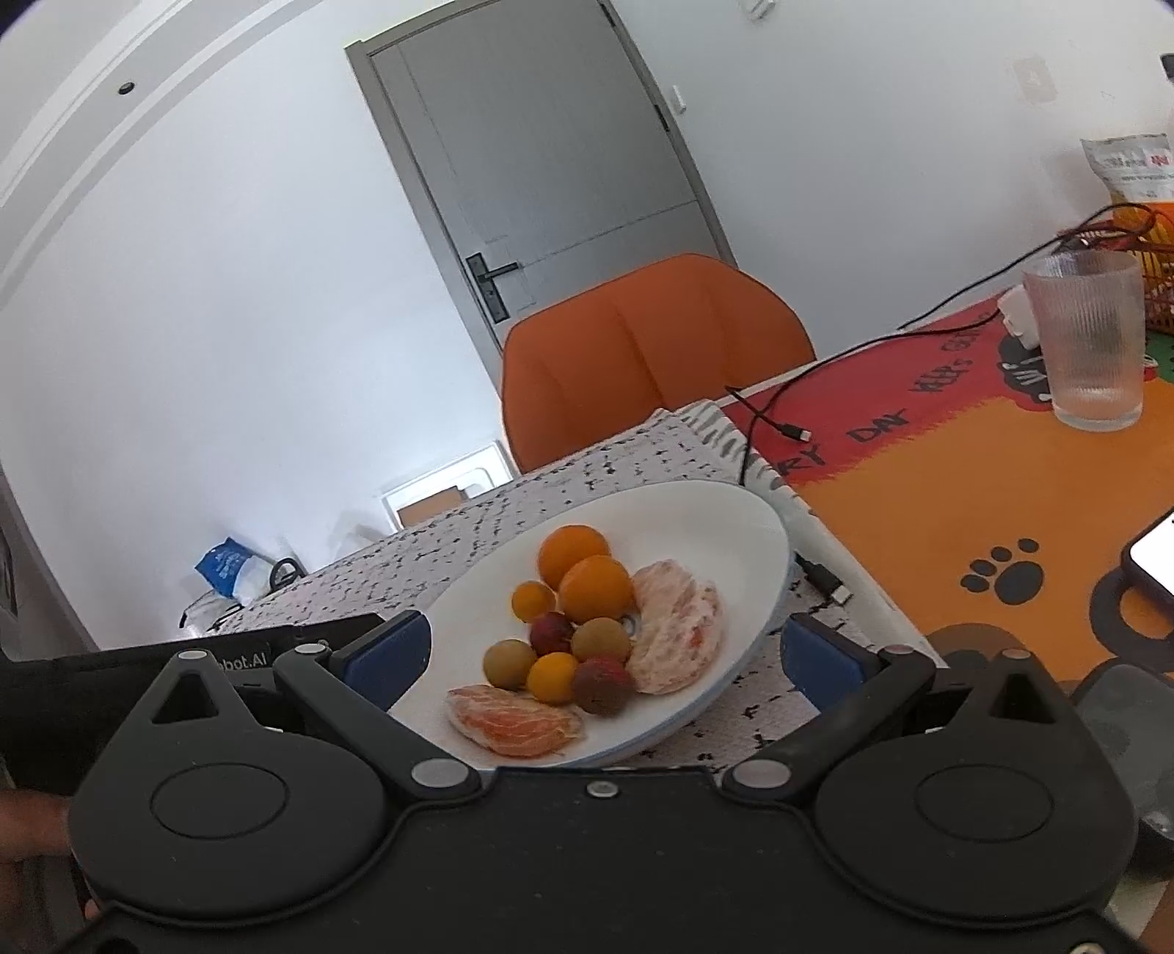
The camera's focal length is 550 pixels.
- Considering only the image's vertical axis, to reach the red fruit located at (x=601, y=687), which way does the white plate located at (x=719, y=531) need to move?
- down
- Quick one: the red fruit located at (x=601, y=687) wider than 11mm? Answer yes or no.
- yes
